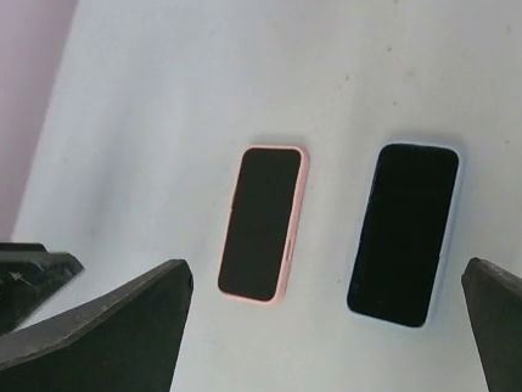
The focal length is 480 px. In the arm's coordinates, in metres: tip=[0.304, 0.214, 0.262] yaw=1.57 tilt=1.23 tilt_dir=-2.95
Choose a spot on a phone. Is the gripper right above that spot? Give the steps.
Phone: pixel (271, 173)
Going straight down, the gripper lands at: (486, 322)
Offset right in the image ~ -0.183 m
Offset up in the image ~ 0.148 m
Image right, in the arm's axes = (cos(yaw), sin(yaw)) = (cos(1.57), sin(1.57)) = (0.001, 1.000)
Image up, in the arm's axes = (-sin(yaw), cos(yaw)) = (-1.000, 0.001)
Move = offset right * image right + offset up * image up = -0.183 * (0.001, 1.000) + 0.148 * (-1.000, 0.001) = (-0.148, -0.183) m
Target = tip + move = (0.304, 0.214) + (-0.148, -0.183) = (0.156, 0.031) m
Length of the move = sqrt((-0.148)**2 + (-0.183)**2) = 0.235 m
Lined up (within 0.02 m)? 0.235 >= 0.02, so no
